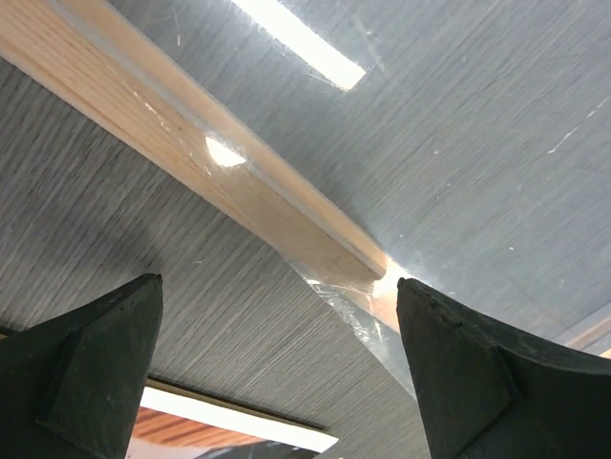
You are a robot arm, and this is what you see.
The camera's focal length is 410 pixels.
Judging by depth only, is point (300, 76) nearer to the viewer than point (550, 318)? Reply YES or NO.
YES
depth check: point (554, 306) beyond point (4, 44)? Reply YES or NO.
YES
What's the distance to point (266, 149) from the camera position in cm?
13.2 cm
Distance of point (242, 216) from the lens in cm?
14.2 cm
